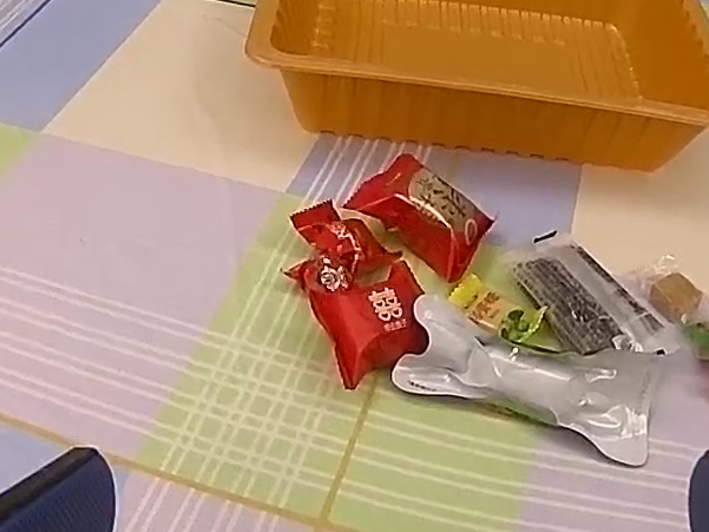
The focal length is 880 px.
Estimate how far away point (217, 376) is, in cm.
36.6
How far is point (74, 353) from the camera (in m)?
0.362
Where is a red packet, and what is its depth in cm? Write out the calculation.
Location: (409, 196)
Endpoints: (372, 176), (476, 252)
Apparent span = √((476 − 372)² + (252 − 176)²) = 129 px
Real span ≈ 6.2 cm
Depth = focal length × real span ÷ apparent span = 880 × 6.2 ÷ 129 = 42.3 cm
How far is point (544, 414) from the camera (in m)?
0.359
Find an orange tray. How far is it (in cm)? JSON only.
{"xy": [402, 20], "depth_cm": 58.7}
